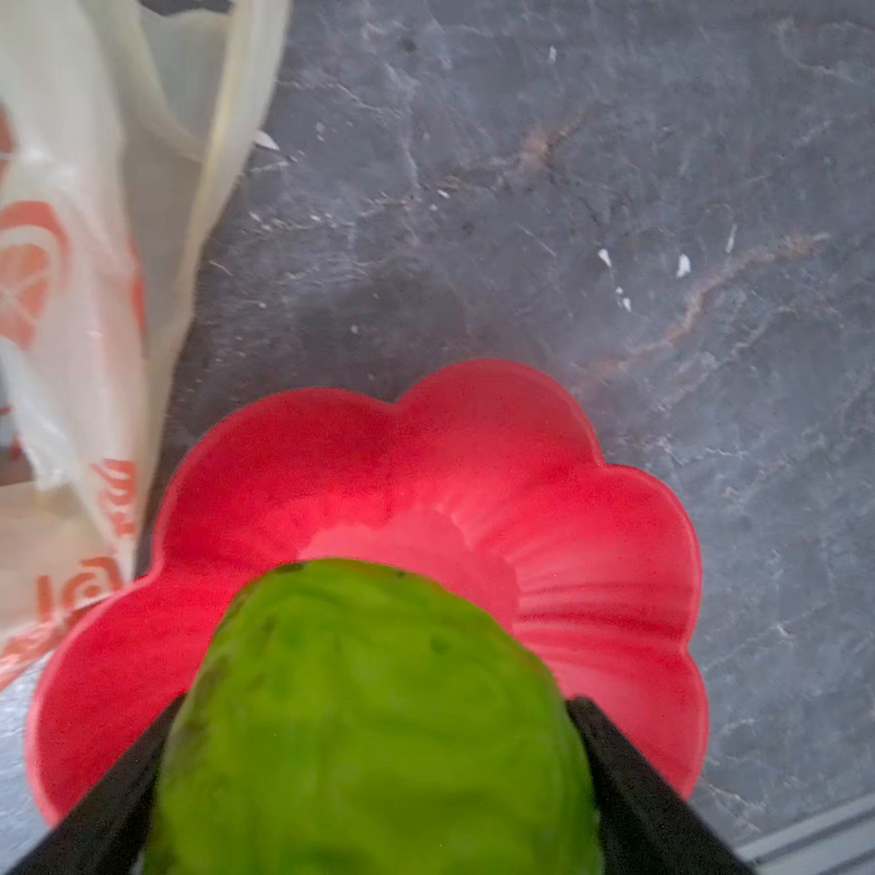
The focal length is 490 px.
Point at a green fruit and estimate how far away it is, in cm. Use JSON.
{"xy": [400, 797], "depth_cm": 6.4}
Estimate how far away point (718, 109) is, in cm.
24.7
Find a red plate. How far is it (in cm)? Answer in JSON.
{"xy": [459, 484], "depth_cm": 21.6}
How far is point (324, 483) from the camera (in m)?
0.192
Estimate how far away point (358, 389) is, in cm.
21.2
